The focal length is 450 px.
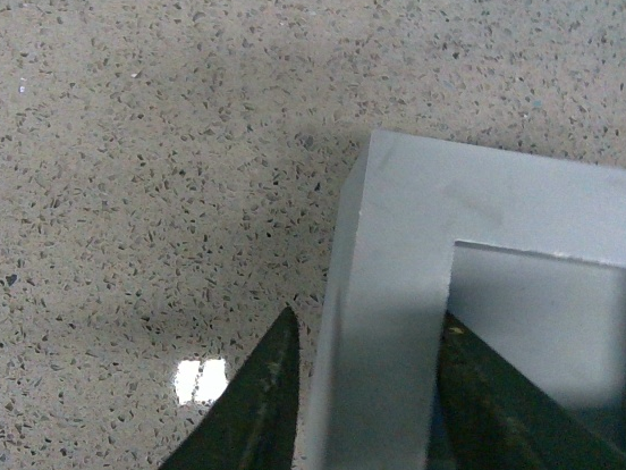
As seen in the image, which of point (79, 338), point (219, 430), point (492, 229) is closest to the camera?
point (219, 430)

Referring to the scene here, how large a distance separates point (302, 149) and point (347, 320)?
0.095 m

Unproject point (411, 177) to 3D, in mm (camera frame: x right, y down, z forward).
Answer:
(20, -12, 91)

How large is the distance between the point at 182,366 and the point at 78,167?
0.081 meters

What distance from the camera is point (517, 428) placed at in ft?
0.211

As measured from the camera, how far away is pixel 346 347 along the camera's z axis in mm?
88

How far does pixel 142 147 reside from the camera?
0.166 metres

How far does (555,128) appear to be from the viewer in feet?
0.576

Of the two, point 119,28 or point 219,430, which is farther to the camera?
point 119,28

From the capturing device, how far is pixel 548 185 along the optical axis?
0.304 ft

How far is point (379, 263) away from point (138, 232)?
10.7 cm

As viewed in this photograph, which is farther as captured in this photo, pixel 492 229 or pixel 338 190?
pixel 338 190

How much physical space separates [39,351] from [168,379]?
0.047 metres

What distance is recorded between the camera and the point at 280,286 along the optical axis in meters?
0.166

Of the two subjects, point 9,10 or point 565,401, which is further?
point 9,10

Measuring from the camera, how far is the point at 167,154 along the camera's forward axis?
166mm

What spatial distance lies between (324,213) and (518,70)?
95mm

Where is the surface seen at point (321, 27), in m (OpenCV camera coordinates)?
(0.003, -0.079, 0.173)

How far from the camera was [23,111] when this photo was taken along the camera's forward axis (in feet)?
0.539

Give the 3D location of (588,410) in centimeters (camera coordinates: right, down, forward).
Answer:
(6.6, 4.2, 10.7)

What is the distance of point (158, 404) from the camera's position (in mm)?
161

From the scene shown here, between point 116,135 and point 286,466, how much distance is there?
0.429 ft

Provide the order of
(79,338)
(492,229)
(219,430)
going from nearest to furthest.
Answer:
(219,430), (492,229), (79,338)
